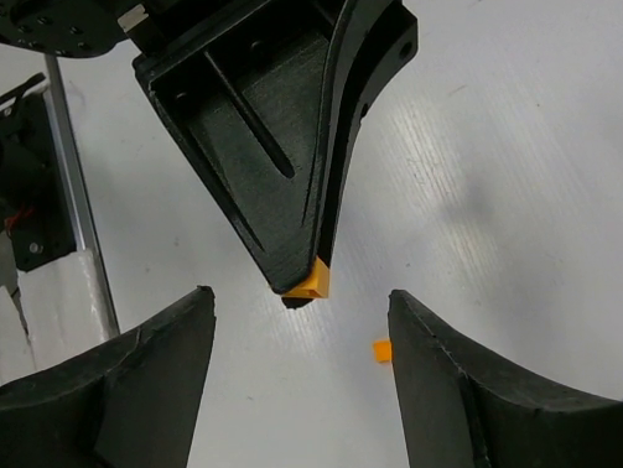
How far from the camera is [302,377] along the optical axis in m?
0.41

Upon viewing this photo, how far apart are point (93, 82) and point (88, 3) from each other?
368mm

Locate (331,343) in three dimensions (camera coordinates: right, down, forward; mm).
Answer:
(17, 93, 412)

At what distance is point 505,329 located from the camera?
37.4 cm

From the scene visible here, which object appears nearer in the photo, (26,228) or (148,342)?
(148,342)

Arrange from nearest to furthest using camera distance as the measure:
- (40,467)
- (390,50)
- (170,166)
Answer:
(40,467) → (390,50) → (170,166)

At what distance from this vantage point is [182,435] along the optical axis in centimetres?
11.5

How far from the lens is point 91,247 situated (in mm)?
499

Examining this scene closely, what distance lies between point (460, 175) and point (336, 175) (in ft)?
0.88

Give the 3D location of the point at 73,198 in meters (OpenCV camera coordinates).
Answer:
(-0.248, -0.037, 0.509)

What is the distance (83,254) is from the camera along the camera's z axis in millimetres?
494

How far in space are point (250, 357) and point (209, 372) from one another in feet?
0.14

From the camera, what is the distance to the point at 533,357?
0.36 meters

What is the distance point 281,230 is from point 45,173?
465mm

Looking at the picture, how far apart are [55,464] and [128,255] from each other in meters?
0.45

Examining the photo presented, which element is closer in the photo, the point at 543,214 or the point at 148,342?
the point at 148,342

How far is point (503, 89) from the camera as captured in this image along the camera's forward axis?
413 millimetres

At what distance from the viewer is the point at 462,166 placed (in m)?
0.41

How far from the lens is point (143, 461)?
0.09m

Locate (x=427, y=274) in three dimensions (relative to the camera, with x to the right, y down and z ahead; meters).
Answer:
(0.096, 0.033, 0.400)

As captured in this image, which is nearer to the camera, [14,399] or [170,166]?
[14,399]

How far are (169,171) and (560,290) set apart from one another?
373 millimetres

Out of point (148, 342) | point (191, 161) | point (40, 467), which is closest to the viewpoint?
point (40, 467)
